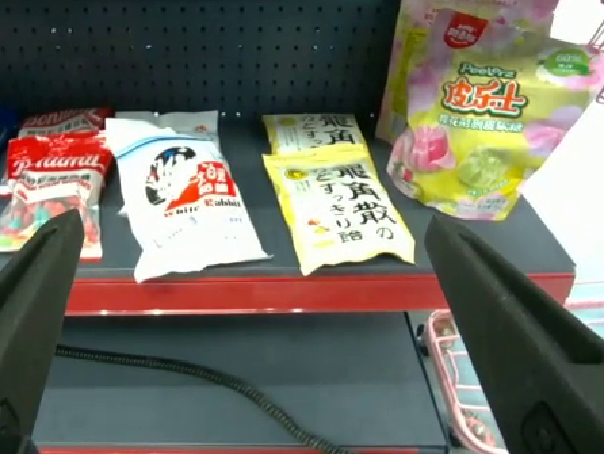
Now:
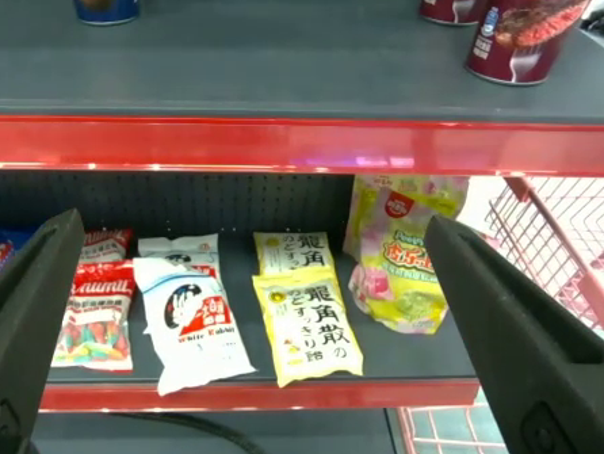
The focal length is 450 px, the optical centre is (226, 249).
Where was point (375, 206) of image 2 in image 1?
[430, 40]
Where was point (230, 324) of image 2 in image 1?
[235, 197]
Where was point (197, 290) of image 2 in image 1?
[189, 154]
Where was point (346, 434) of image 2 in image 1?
[375, 383]
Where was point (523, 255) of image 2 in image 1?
out of view
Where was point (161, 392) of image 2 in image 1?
[140, 279]
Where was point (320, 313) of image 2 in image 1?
[354, 190]
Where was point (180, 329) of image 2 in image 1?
[167, 204]
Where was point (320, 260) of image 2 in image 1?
[349, 139]
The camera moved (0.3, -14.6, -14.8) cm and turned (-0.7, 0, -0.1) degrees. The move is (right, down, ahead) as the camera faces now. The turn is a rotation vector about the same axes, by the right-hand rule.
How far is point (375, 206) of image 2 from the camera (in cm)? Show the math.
Same point in image 1: (430, 40)
Lens distortion: small
Corrected for the turn = (430, 40) rotated by (0.7, 0, 0.1) degrees = (432, 34)
Disparity in y = 34 - 206 = -172 px
Pixels from centre = 34 - 249 = -215 px
Depth = (focal length * move down - pixels from centre * move ahead) / disparity = (450 * (-14.6) - (-215) * (-14.8)) / (-172) = (-6570 - 3182) / (-172) = -9752 / (-172) = 56.7 cm
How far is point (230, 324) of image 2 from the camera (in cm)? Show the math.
Same point in image 1: (235, 197)
Lens distortion: small
Corrected for the turn = (235, 197) rotated by (0.7, 0, 0.1) degrees = (235, 191)
Disparity in y = 191 - 324 = -133 px
Pixels from centre = 191 - 249 = -58 px
Depth = (focal length * move down - pixels from centre * move ahead) / disparity = (450 * (-14.6) - (-58) * (-14.8)) / (-133) = (-6570 - 858.4) / (-133) = -7428.4 / (-133) = 55.9 cm
